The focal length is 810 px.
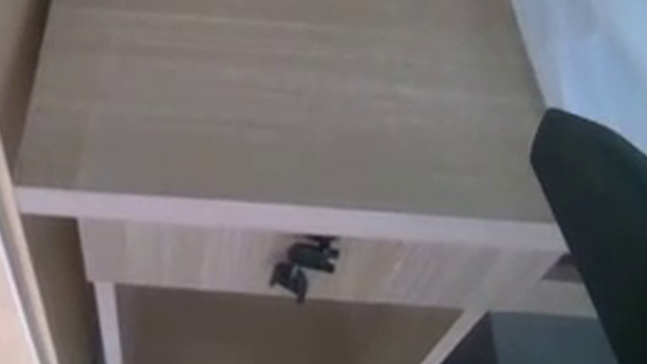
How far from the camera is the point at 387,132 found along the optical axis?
1.583 ft

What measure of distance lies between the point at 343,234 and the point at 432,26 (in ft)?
0.51

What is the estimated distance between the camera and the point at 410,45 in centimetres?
52.4

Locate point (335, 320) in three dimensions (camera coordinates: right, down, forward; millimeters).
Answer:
(11, 178, 1074)

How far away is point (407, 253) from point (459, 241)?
58mm

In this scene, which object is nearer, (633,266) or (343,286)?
(633,266)

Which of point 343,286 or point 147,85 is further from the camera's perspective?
point 343,286

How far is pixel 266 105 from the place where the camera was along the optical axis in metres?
0.48

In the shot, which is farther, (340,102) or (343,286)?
(343,286)

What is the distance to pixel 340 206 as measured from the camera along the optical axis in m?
0.45

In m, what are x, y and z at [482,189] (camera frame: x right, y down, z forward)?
(0.082, 0.004, 0.474)

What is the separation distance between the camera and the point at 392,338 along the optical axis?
0.86 m

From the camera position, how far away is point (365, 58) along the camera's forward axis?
511 mm

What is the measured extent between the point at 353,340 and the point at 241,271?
53.0 cm

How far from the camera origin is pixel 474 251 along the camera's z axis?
524 mm

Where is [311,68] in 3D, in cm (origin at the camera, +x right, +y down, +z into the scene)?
(-0.9, -6.8, 49.9)

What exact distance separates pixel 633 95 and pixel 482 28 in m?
0.13

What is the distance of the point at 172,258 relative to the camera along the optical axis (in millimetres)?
519

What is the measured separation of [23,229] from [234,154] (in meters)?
0.17

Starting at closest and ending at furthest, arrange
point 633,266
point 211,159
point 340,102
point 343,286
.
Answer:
point 633,266
point 211,159
point 340,102
point 343,286

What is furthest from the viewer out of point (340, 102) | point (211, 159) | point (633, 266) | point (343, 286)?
point (343, 286)

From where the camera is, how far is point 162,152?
1.461ft

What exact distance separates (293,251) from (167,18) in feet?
0.53
